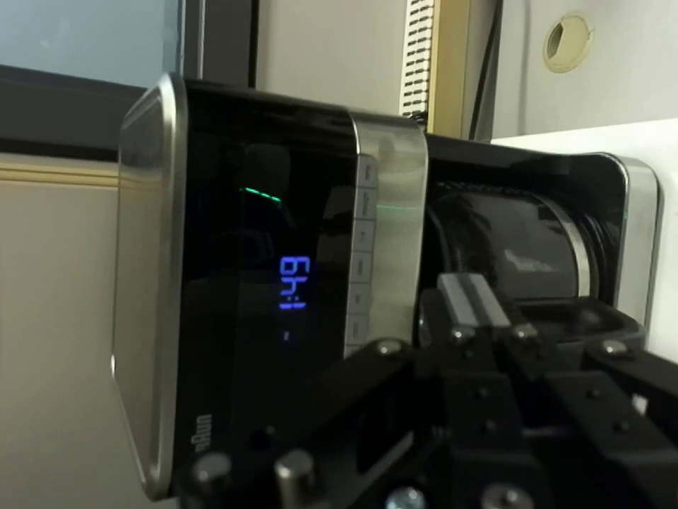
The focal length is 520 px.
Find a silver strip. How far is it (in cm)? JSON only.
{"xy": [152, 168], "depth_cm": 23.6}
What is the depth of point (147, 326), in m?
0.241
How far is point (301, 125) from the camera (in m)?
0.239
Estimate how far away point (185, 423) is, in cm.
23.1
